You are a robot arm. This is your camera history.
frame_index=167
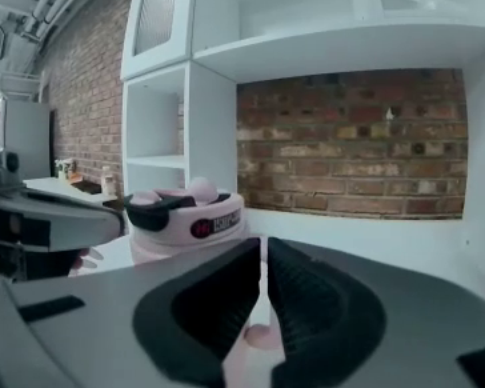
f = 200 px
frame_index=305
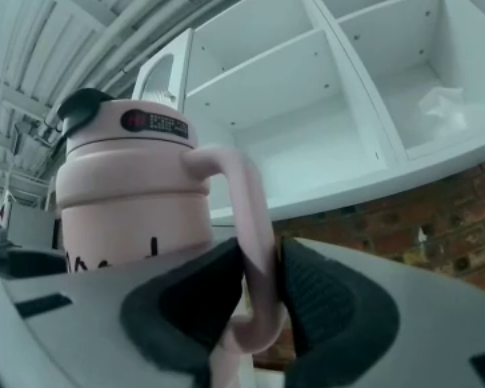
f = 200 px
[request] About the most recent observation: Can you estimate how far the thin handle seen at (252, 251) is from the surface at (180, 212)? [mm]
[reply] approx 44 millimeters
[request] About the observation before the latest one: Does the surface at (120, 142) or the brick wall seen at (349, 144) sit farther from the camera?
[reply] The surface at (120, 142), it's more distant.
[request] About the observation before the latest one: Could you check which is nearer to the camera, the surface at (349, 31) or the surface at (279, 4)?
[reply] the surface at (349, 31)
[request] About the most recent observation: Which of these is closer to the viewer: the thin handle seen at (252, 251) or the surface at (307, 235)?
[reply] The thin handle seen at (252, 251), it seems.
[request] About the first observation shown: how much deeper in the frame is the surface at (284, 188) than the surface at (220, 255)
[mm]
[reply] By about 579 millimeters.
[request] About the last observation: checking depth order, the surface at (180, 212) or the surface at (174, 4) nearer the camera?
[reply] the surface at (180, 212)
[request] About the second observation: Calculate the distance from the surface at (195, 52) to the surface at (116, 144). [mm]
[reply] Close to 620 millimeters.
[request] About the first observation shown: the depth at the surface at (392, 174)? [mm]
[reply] Somewhere near 508 millimeters.
